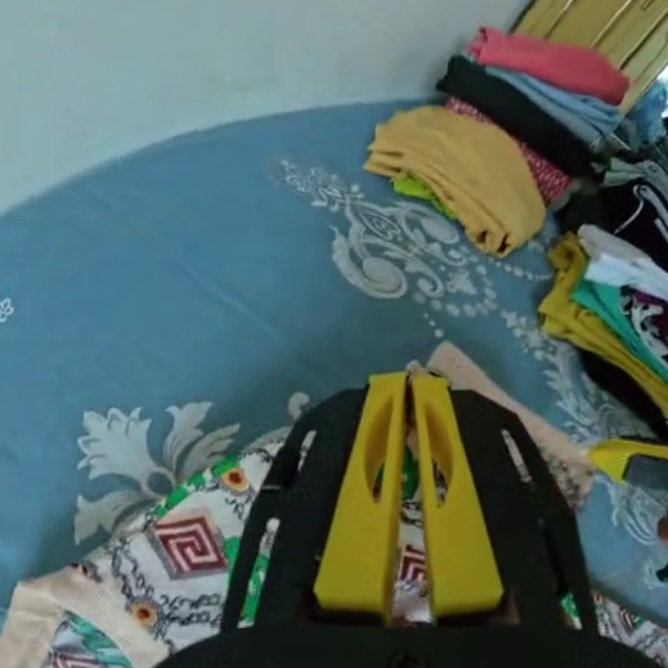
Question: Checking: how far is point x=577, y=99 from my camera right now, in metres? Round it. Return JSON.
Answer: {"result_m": 0.53}

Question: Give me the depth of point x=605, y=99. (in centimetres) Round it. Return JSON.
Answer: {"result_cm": 52}

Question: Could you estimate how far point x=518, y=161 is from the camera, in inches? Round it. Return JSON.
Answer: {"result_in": 22}

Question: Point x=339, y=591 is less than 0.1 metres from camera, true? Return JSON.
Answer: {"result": true}

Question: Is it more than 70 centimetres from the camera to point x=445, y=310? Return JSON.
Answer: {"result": false}

